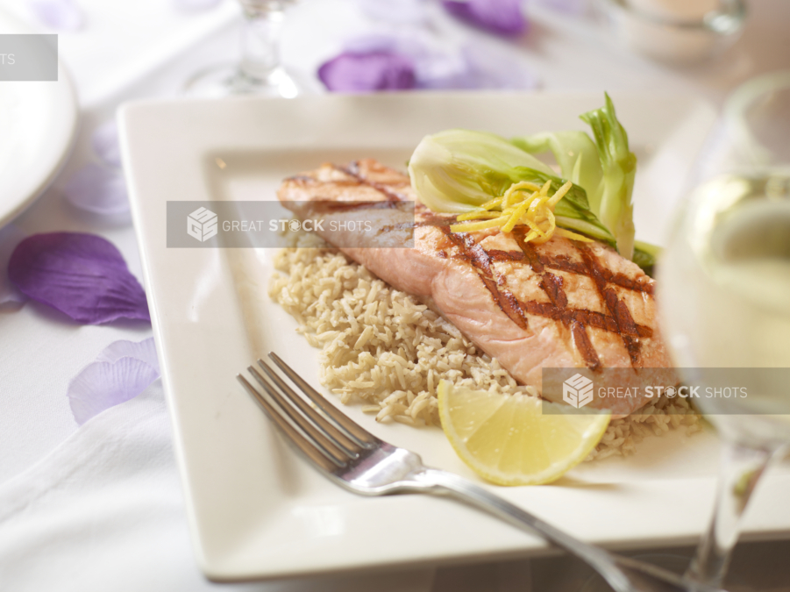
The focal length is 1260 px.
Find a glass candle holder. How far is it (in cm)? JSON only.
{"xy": [666, 27], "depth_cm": 63.8}
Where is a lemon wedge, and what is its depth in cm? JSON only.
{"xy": [515, 435], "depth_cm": 41.8}
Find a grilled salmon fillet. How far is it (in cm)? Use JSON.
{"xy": [505, 285], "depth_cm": 45.2}
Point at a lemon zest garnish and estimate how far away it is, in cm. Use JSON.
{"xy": [521, 213], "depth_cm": 45.8}
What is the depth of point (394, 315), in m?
0.460
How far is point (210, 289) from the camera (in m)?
0.455
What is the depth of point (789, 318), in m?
0.332
